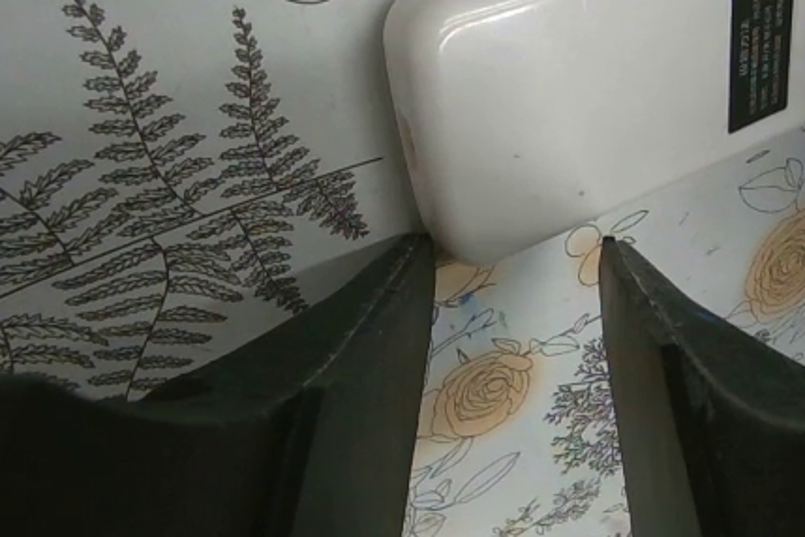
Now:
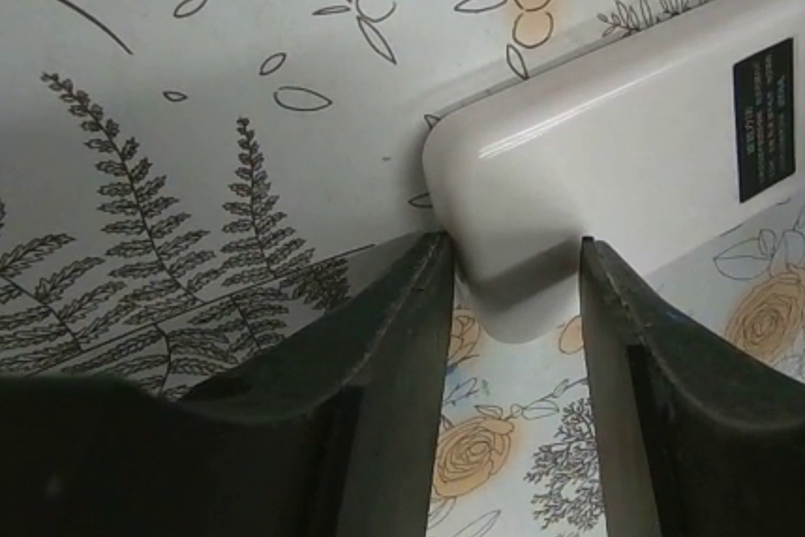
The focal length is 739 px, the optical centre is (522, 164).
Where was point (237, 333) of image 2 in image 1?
[239, 250]
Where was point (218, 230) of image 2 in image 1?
[215, 134]
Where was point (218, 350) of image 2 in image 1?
[220, 268]
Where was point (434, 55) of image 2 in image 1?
out of view
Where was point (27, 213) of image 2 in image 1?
[7, 105]
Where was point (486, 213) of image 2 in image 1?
moved
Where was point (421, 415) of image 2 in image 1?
on the gripper
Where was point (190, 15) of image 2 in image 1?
out of view
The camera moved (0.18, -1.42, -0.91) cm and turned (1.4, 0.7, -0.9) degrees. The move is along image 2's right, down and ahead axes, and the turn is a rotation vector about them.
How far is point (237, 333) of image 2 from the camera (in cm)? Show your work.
Same point in image 1: (239, 250)
Lens distortion: small
Without the rotation = (239, 250) rotated by (-1.4, -0.7, 0.9) degrees = (226, 264)
Parallax in y = 264 - 333 = -69 px
Pixels from centre = 264 - 164 = 100 px
Depth = (focal length · move down - pixels from centre · move ahead) / parallax = (739 · (-1.42) - 100 · (-0.91)) / (-69) = (-1049.38 - (-91)) / (-69) = -958.38 / (-69) = 13.9 cm
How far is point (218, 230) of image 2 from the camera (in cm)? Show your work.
Same point in image 1: (215, 134)
Lens distortion: small
Without the rotation = (215, 134) rotated by (-1.4, -0.7, 0.9) degrees = (205, 147)
Parallax in y = 147 - 230 = -83 px
Pixels from centre = 147 - 164 = -17 px
Depth = (focal length · move down - pixels from centre · move ahead) / parallax = (739 · (-1.42) - (-17) · (-0.91)) / (-83) = (-1049.38 - 15.47) / (-83) = -1064.85 / (-83) = 12.8 cm
